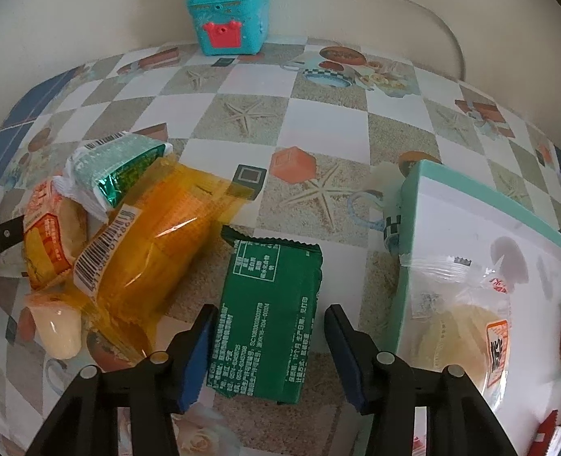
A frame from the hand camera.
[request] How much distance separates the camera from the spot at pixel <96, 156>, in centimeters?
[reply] Estimated at 11.8 cm.
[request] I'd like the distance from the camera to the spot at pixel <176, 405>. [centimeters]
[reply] It's about 5.4 cm away.
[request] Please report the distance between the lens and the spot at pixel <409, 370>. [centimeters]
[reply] Roughly 6.5 cm.
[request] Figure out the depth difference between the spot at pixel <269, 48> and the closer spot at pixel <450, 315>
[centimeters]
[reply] I'd say 15.2 cm.
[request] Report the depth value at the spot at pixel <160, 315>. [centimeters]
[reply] Somewhere near 12.1 cm.
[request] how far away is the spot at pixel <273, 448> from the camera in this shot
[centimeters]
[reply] It's roughly 9.2 cm from the lens.
